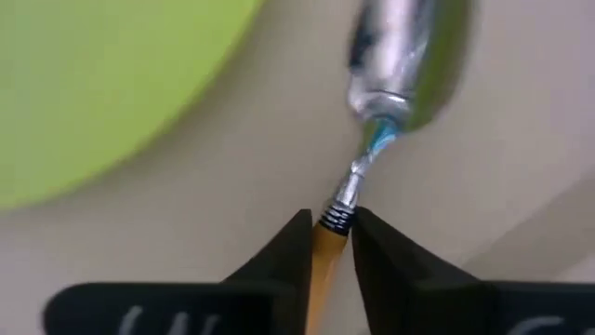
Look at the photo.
- At what distance from the camera does the orange handle appear? Report lengths in inches. No need to be exact. Reply in plain English.
- Depth: 4 inches.
